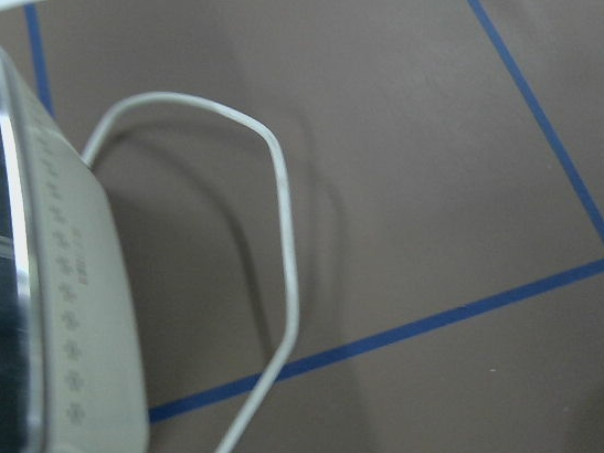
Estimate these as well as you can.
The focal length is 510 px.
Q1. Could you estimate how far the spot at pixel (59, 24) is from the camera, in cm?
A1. Close to 39.4cm.

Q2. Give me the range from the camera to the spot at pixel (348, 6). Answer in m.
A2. Approximately 0.423m.

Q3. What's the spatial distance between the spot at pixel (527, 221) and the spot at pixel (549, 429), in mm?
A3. Approximately 143mm.

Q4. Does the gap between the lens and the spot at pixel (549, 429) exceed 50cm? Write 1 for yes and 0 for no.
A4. 0

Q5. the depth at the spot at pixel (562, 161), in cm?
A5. Close to 39.5cm.

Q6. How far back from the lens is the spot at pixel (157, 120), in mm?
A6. Approximately 374mm.

